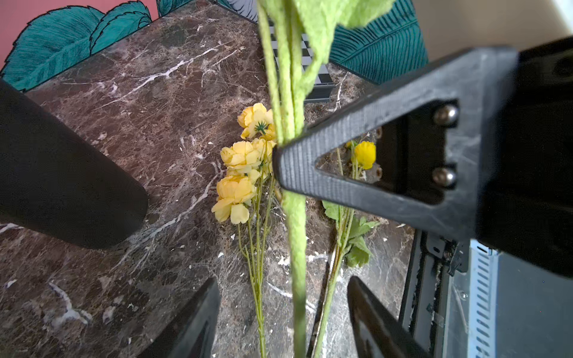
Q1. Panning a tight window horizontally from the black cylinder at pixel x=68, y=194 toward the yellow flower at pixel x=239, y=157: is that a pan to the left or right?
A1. right

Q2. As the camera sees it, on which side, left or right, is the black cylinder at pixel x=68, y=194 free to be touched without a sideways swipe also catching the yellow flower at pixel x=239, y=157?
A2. left

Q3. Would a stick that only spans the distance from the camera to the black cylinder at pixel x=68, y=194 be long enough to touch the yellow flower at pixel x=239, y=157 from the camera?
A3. no

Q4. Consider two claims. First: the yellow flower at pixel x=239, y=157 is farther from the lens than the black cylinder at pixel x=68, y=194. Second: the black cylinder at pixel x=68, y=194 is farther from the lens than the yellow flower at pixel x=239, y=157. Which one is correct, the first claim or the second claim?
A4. the first claim

